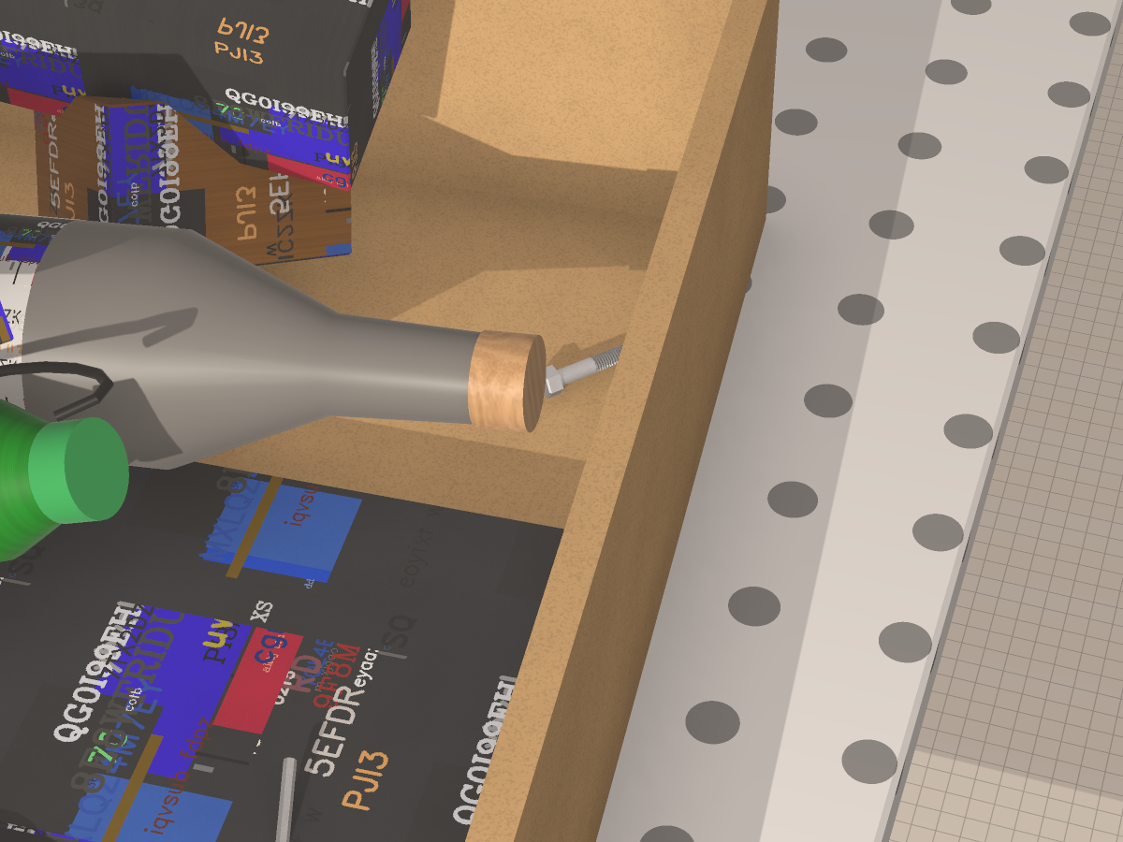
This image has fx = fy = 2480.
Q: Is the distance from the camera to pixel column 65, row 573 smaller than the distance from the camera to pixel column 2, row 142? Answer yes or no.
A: yes
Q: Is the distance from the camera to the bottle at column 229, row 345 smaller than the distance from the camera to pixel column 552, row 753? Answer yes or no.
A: no
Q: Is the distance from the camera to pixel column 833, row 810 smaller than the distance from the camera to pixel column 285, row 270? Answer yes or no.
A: yes
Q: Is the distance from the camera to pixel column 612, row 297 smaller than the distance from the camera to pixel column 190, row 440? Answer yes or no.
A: no
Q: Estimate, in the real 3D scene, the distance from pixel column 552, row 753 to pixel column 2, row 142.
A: 44.4 centimeters
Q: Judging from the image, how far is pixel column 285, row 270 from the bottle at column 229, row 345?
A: 15.9 centimeters
